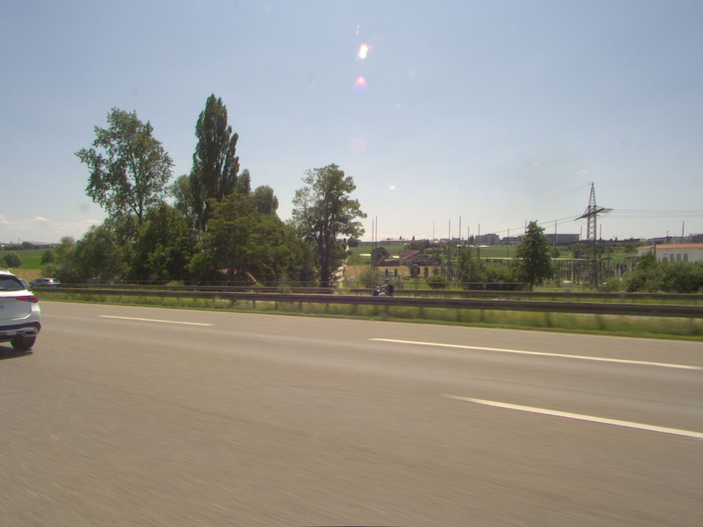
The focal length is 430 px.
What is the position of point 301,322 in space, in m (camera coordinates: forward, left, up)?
(14.66, 1.72, -1.93)

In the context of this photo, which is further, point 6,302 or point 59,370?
point 59,370

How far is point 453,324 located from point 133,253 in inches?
2353

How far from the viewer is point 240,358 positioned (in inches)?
316

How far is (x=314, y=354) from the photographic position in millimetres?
8335

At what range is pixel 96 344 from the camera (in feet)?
31.1

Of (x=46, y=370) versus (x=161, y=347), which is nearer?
(x=46, y=370)

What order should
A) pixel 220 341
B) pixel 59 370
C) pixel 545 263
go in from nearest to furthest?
1. pixel 59 370
2. pixel 220 341
3. pixel 545 263

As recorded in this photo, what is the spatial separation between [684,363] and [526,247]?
77.2 meters

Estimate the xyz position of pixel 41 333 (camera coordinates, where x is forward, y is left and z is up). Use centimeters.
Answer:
(732, 529, -116)

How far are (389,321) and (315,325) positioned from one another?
102 inches

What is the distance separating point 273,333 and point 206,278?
1441 inches

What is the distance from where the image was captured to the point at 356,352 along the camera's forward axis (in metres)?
8.62

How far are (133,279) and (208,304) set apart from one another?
45260 mm

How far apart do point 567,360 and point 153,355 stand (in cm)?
777

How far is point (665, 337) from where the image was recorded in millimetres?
10549

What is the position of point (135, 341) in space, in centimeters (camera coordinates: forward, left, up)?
(1001, 504, -177)

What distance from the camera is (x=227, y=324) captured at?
13934 millimetres

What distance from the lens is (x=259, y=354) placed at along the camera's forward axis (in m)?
8.47

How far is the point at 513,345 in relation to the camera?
32.1 ft

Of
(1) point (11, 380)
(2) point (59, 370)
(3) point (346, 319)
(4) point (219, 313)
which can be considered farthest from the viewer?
(4) point (219, 313)

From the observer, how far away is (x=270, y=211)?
79660 millimetres
